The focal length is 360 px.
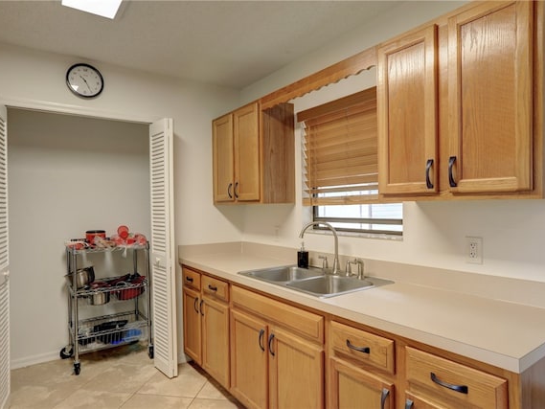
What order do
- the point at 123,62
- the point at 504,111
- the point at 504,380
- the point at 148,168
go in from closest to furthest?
1. the point at 504,380
2. the point at 504,111
3. the point at 123,62
4. the point at 148,168

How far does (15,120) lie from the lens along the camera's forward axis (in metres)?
3.04

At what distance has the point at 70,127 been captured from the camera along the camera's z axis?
326cm

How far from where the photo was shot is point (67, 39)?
247cm

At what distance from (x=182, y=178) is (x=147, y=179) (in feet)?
2.13

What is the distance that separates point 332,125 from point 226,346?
1639 mm

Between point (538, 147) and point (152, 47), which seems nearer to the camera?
point (538, 147)

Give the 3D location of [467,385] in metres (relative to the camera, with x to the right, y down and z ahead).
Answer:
(0.61, 0.56, 1.12)

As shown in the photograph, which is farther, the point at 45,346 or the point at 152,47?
the point at 45,346

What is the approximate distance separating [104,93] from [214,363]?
86.8 inches

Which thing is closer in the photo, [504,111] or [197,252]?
[504,111]

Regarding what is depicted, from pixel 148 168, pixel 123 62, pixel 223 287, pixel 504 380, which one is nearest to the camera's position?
pixel 504 380

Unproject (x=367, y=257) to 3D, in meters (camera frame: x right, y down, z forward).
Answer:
(0.58, 0.32, 2.23)

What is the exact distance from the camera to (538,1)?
1209 millimetres

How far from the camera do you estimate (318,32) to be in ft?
7.78

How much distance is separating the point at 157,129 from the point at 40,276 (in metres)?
1.63

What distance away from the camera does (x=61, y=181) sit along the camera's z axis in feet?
10.5

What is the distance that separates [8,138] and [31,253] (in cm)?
96

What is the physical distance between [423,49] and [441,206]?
2.51ft

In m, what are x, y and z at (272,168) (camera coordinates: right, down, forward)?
(0.00, -0.27, 2.70)

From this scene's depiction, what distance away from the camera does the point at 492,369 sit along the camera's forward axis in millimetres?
1073

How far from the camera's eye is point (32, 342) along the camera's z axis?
3084 millimetres

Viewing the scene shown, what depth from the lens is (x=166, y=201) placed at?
9.29 ft
